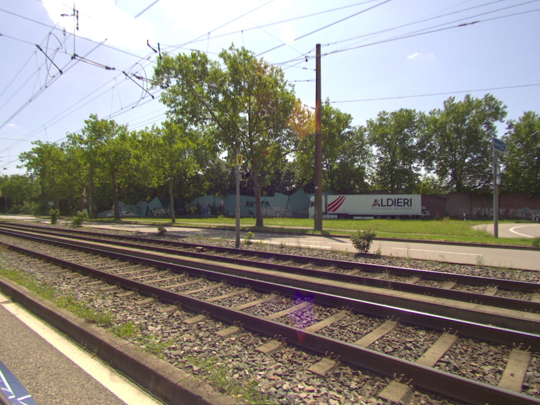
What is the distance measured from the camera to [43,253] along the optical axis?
37.9 ft

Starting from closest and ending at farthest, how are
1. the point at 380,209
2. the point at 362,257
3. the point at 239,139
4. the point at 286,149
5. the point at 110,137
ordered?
the point at 362,257 < the point at 286,149 < the point at 239,139 < the point at 110,137 < the point at 380,209

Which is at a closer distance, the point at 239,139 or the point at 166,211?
the point at 239,139

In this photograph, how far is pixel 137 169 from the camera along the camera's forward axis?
39.9 metres

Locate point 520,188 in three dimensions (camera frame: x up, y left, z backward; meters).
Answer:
(2.07, -37.27, -50.74)

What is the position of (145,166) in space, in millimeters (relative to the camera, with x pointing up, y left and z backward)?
(4648, 16474, -44151)

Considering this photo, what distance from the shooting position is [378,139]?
53550mm

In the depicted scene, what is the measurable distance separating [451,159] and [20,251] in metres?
56.0

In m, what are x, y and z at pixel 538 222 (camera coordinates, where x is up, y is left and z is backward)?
(-2.44, -32.95, -42.04)

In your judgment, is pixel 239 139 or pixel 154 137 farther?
pixel 154 137

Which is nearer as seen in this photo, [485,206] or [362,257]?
[362,257]

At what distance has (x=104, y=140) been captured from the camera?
40270 millimetres

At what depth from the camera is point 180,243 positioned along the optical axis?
14.3 metres

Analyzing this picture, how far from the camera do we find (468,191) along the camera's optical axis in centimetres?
5525

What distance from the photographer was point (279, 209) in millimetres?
60355

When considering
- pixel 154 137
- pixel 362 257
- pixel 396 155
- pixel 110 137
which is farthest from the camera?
pixel 396 155

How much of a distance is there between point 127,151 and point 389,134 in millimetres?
37423

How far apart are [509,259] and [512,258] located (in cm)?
45

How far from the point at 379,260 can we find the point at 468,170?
50.9 m

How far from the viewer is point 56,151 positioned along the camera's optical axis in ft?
151

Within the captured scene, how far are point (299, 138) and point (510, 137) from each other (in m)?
41.9

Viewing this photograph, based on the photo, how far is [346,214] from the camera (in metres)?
52.0

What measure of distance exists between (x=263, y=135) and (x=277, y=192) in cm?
3353
